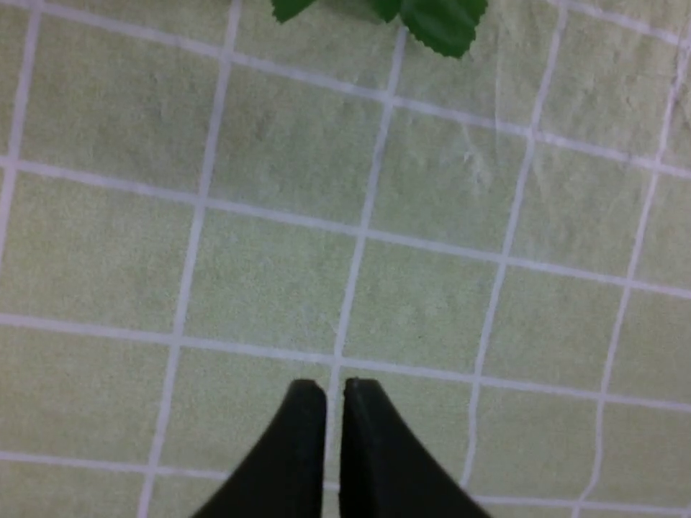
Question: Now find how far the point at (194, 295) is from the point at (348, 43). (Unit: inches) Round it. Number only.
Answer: 3

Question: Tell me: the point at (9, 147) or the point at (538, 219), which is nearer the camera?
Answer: point at (9, 147)

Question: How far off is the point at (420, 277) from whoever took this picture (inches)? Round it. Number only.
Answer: 8

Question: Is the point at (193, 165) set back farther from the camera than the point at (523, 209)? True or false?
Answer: false

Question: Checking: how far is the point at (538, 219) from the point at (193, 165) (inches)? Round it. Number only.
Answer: 4

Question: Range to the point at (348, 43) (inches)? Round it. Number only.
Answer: 7

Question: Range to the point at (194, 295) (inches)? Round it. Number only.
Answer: 7

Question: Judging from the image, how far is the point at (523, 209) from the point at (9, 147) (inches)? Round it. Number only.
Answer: 6

